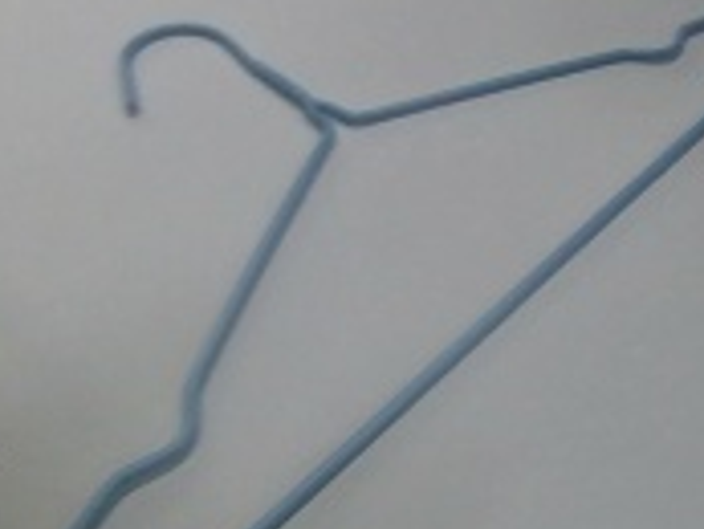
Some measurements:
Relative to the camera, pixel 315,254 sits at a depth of 31 centimetres.
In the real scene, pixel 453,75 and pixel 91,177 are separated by 15 centimetres, point to point.
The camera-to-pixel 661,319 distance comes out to 29 centimetres.
